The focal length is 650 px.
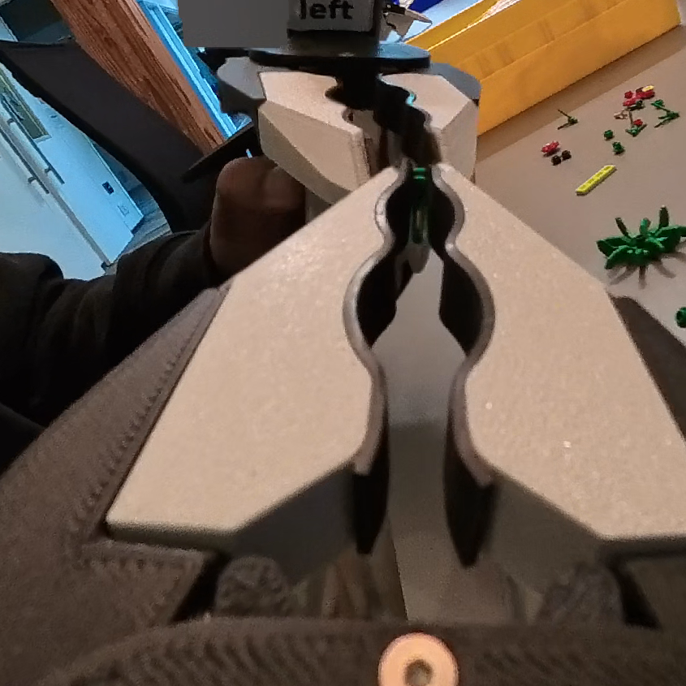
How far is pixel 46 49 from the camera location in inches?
53.09

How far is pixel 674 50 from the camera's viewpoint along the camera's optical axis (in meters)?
0.526

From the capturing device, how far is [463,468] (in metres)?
0.075

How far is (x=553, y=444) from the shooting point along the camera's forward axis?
74 mm

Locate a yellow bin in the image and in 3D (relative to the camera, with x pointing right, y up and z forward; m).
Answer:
(554, 20), at (0.205, 0.314, 0.569)

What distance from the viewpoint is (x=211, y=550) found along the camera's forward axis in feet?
0.228

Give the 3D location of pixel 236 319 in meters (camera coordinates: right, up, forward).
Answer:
(-0.014, 0.004, 0.093)

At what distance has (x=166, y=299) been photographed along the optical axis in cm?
37.3

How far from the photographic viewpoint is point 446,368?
0.323 m

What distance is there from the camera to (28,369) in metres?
0.407
